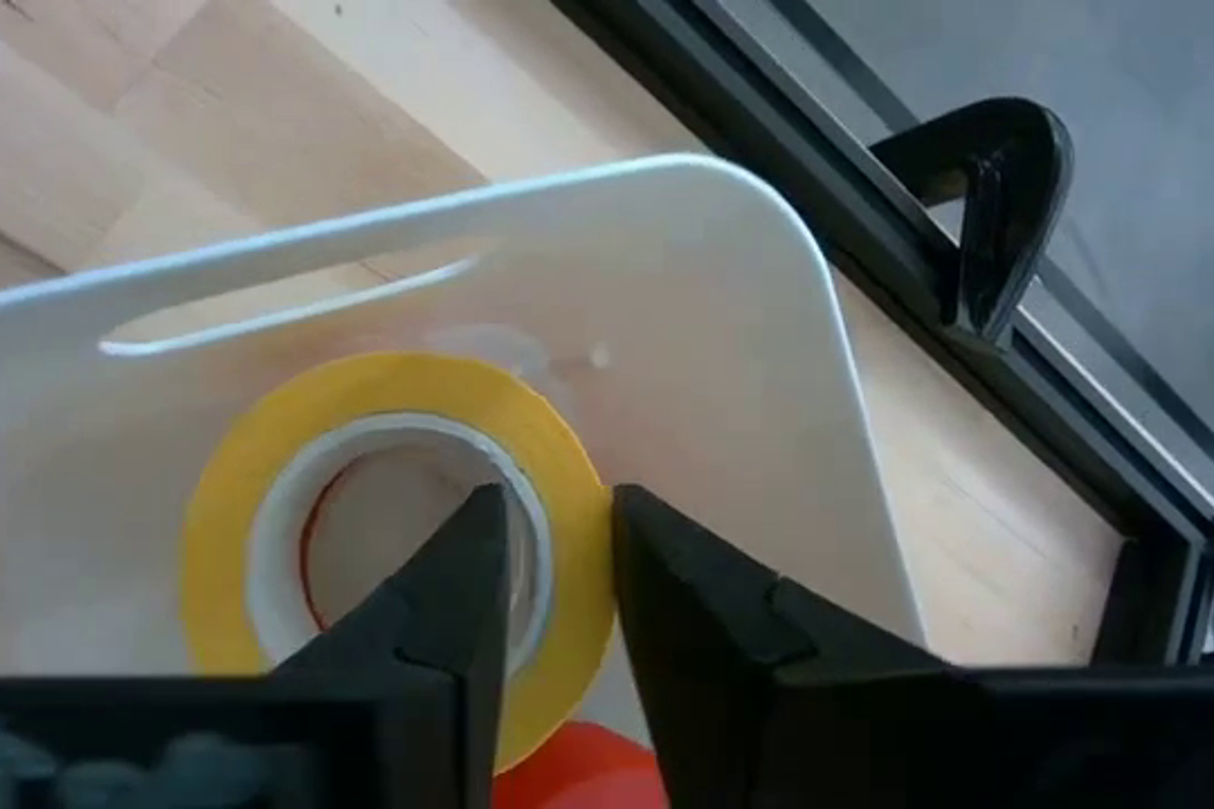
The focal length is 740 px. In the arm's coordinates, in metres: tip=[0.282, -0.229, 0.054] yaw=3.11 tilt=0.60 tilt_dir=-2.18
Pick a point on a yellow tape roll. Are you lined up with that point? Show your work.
Yellow tape roll: at (376, 403)
Going straight down, the gripper lands at: (579, 527)
Error right in the picture: about -0.029 m
Error up in the picture: about 0.018 m
Picture right, in the arm's axes = (cos(yaw), sin(yaw)) = (cos(3.11), sin(3.11)) = (-1.000, 0.032)
Picture up, in the arm's axes = (-sin(yaw), cos(yaw)) = (-0.032, -1.000)
Move = error right * picture right + error up * picture up = -0.029 * (-1.000, 0.032) + 0.018 * (-0.032, -1.000) = (0.028, -0.019) m
Target = tip + move = (0.282, -0.229) + (0.028, -0.019) = (0.310, -0.248) m
Distance to move = sqrt(0.028^2 + (-0.019)^2) = 0.034 m
Lined up (within 0.02 m)? 0.034 >= 0.02, so no
